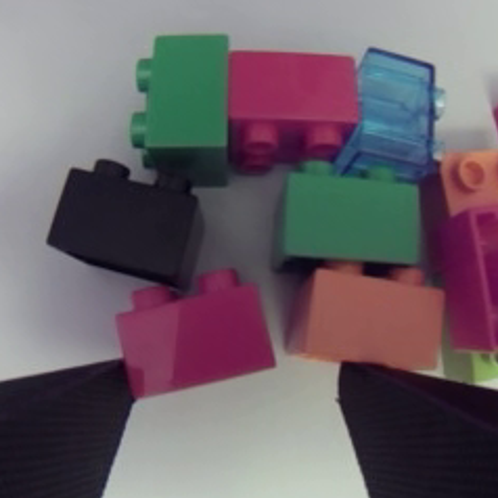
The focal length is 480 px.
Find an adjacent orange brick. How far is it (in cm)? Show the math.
Position in the image: (367, 319)
Edge pixels: (362, 360), (371, 276)
Size in the image = √((371 - 362)² + (360 - 276)²) = 84 px
True size ≈ 1.8 cm
Depth = focal length · true size / size in the image = 480 · 1.8 / 84 = 10.3 cm
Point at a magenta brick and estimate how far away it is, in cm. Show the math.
Position in the image: (193, 340)
Edge pixels: (123, 348), (263, 314)
Size in the image = √((263 - 123)² + (348 - 314)²) = 144 px
True size ≈ 3.1 cm
Depth = focal length · true size / size in the image = 480 · 3.1 / 144 = 10.3 cm
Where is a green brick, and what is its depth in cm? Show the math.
Position in the image: (180, 126)
Edge pixels: (141, 110), (227, 110)
Size in the image = 227 - 141 = 86 px
True size ≈ 2.0 cm
Depth = focal length · true size / size in the image = 480 · 2.0 / 86 = 11.2 cm
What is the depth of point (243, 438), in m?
0.126
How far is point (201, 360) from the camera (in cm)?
9.9
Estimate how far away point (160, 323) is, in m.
0.100
